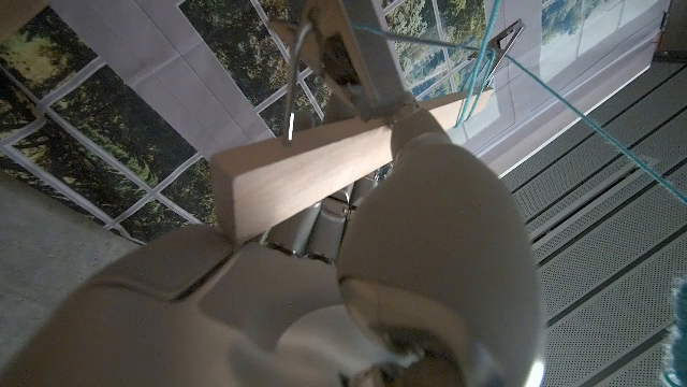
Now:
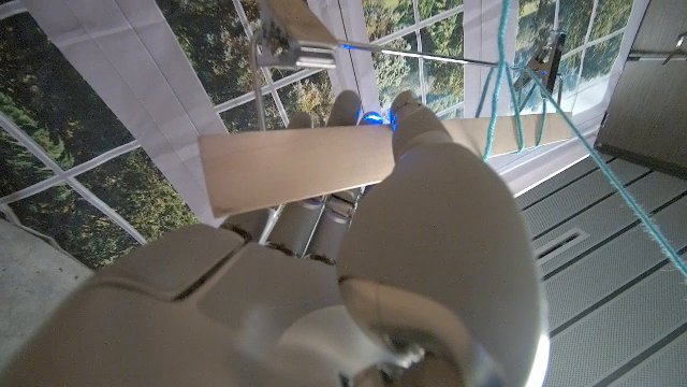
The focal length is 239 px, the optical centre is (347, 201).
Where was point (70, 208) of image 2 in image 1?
[161, 218]
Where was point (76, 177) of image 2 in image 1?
[161, 192]
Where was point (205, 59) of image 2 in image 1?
[240, 67]
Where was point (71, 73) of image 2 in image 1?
[143, 107]
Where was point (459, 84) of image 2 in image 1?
[482, 26]
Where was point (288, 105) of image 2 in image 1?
[316, 91]
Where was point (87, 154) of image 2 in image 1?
[165, 171]
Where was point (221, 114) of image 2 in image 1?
[261, 113]
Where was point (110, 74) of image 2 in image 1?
[170, 100]
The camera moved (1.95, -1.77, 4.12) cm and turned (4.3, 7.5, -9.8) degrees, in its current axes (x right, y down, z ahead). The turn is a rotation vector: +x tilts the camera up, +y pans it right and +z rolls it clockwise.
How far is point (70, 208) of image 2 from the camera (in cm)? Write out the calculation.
Match in image 1: (161, 218)
Lens distortion: small
With the camera's turn undone = (161, 218) rotated by (-4.3, -7.5, 9.8) degrees = (102, 200)
Disparity in x = 102 - 70 = 32 px
Pixels from centre = 102 - 347 = -245 px
Depth = (focal length * move right - pixels from centre * move ahead) / disparity = (239 * 1.95 - (-245) * 4.12) / 32 = (466.05 - (-1009.4)) / 32 = 1475.45 / 32 = 46.1 cm
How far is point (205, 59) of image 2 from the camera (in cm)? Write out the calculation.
Match in image 1: (240, 67)
Lens distortion: small, but non-square pixels can throw off triangulation
Estimated depth: about 42.3 cm
